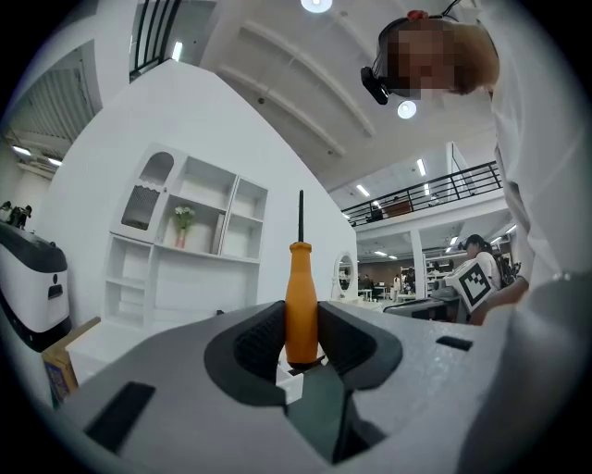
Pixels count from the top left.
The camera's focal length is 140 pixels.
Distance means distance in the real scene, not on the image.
Based on this photo, what's the distance between the spot at pixel (345, 178) and the spot at pixel (428, 228)?
3.83 m.
Give me the range from the camera to the spot at pixel (428, 228).
2.79 m.
Estimate the distance from the camera to the spot at pixel (413, 195).
3.42 m.
How far into the scene is the spot at pixel (393, 130), counting from the camera?
3.66 m.
Given the spot at pixel (259, 199) and the spot at pixel (263, 225), return the one closer to the camera.
The spot at pixel (263, 225).
What's the depth of the spot at pixel (271, 180) in this frame?
1.45 m.
Straight-line distance, the spot at pixel (413, 195) to the spot at pixel (263, 225)?
4.54 m.
